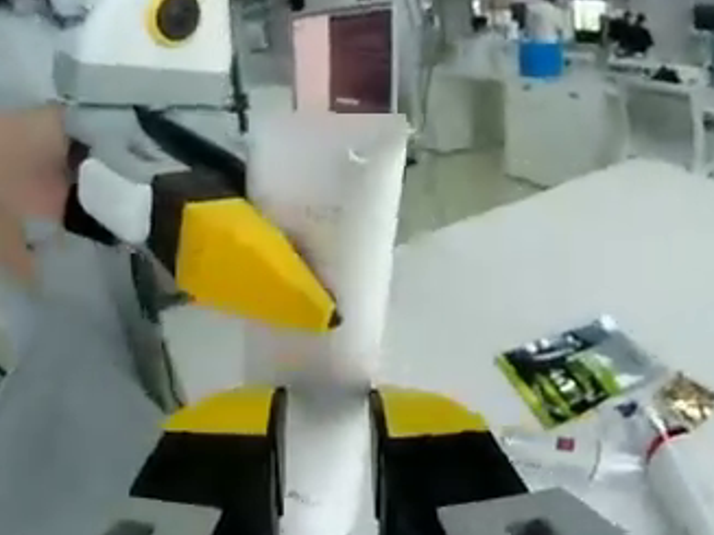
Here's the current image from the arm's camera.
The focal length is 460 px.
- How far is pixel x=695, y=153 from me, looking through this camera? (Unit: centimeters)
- 150.6cm
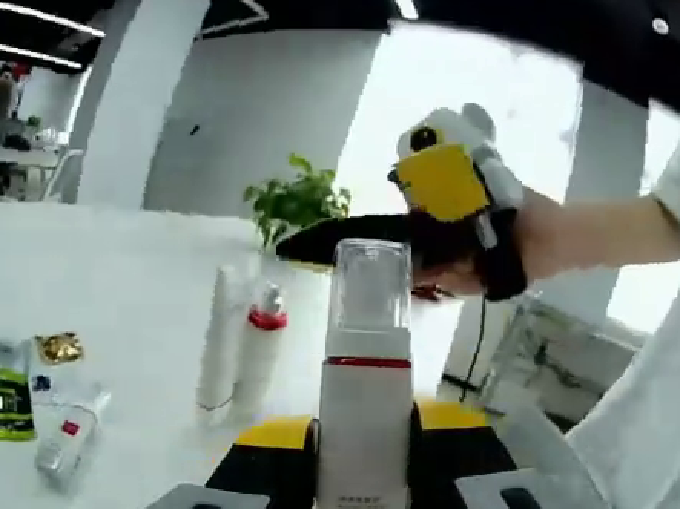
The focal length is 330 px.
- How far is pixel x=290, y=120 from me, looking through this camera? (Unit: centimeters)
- 273.8cm
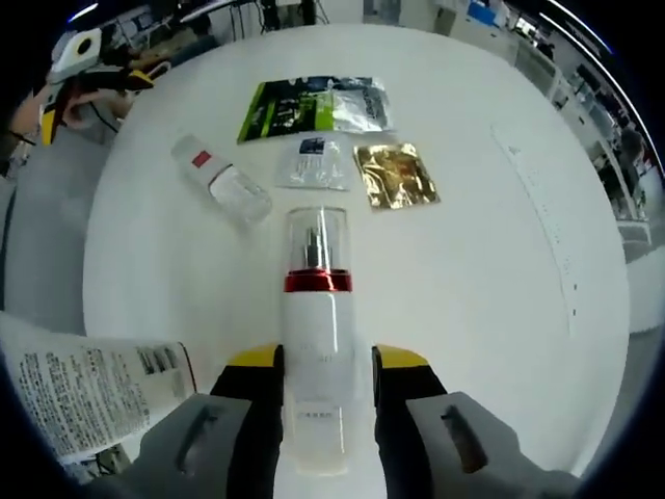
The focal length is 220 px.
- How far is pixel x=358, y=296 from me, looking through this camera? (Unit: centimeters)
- 14.7cm
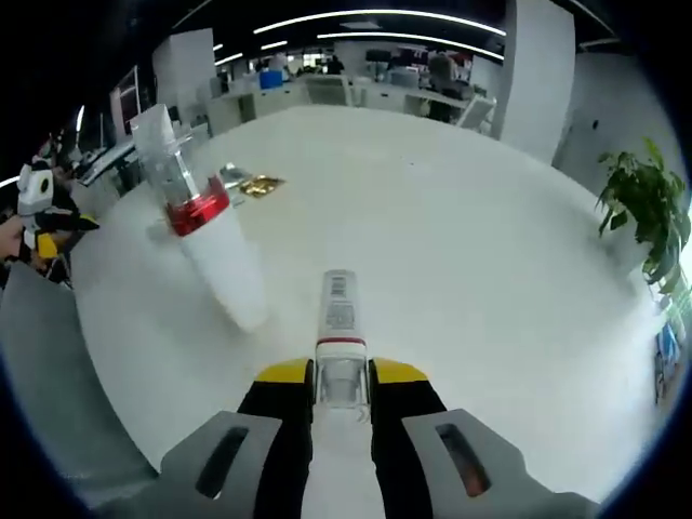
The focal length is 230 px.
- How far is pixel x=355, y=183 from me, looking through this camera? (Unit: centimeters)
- 36.0cm
